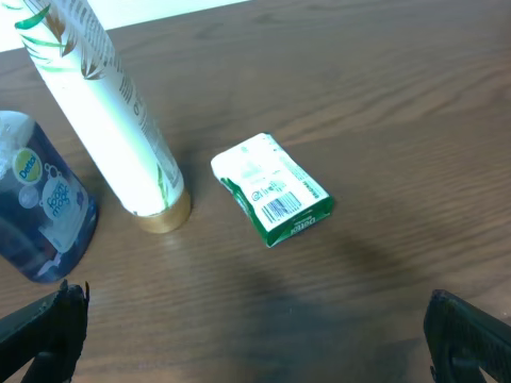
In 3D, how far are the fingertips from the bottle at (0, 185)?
18.3 cm
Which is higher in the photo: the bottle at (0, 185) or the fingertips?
the bottle at (0, 185)
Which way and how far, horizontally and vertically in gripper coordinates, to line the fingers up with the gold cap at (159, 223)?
left: 7.2 cm; down: 5.9 cm
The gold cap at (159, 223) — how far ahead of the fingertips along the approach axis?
15.2 cm
